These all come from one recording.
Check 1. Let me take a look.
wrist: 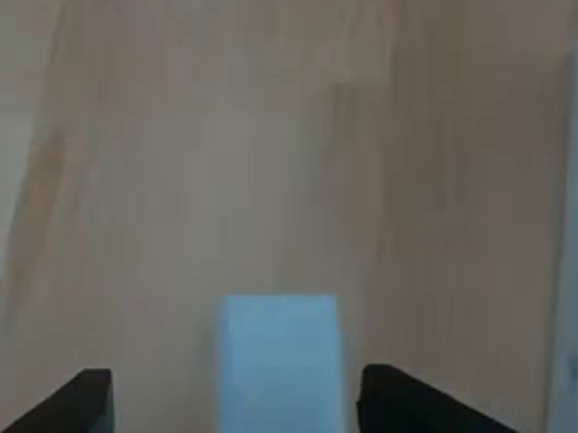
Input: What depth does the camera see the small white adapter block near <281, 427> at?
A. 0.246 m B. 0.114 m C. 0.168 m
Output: B
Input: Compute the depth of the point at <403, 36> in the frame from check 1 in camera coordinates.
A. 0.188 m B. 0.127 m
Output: A
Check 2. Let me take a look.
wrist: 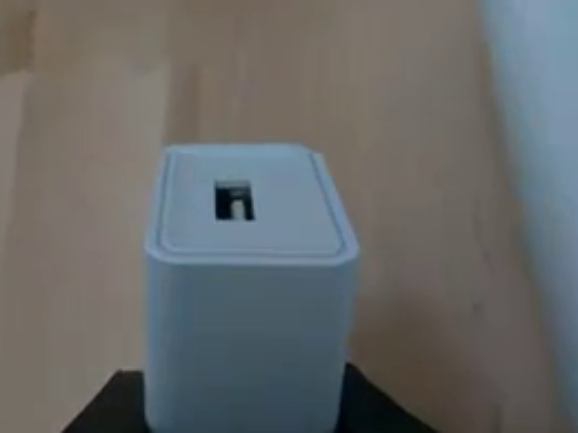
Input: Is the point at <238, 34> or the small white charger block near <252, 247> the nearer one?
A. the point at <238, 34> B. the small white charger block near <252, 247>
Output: B
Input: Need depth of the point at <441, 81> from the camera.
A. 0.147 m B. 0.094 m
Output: A
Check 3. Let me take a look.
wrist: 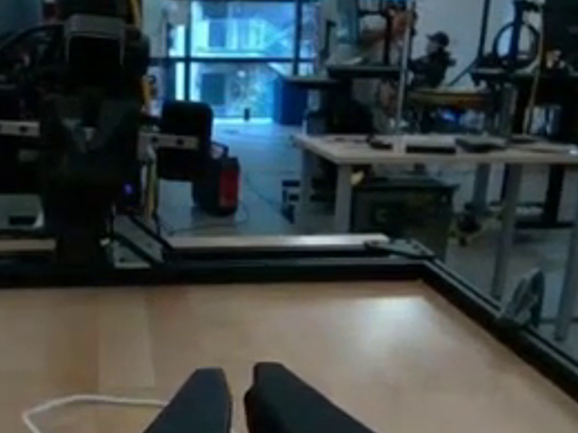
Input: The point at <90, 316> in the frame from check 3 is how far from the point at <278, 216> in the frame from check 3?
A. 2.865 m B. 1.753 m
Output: A
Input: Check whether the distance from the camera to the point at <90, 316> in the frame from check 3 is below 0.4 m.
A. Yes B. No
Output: B
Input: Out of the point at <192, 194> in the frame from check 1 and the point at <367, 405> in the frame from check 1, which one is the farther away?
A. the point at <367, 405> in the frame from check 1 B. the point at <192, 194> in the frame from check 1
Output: B
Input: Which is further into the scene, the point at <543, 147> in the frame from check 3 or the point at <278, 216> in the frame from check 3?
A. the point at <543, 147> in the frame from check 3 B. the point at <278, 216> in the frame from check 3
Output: B
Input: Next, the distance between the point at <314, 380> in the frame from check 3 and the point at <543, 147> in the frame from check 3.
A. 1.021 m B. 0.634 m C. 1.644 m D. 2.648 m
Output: D
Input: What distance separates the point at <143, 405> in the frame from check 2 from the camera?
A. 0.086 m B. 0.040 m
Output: A
